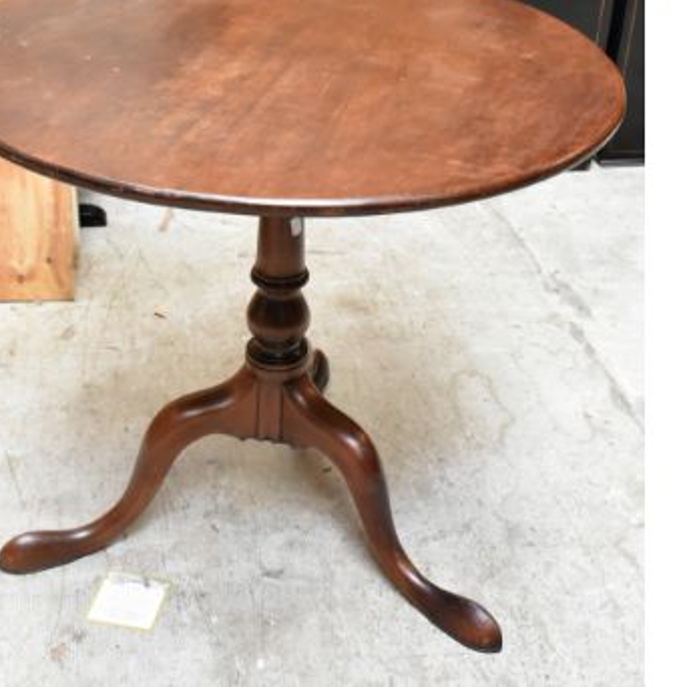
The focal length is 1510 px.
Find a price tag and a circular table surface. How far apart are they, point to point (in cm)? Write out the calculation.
Price tag: at (129, 601), depth ≈ 201.2 cm
Circular table surface: at (278, 89), depth ≈ 174.1 cm
Offset in the image plane ≈ 67.1 cm
Depth offset = 201.2 - 174.1 = 27.1 cm
Straight-line distance = sqrt(offset in the image plane^2 + depth offset^2) = sqrt(67.1^2 + 27.1^2) = 72.4 cm
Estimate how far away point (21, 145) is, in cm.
161.2
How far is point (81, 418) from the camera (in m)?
2.33
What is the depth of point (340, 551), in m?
2.10
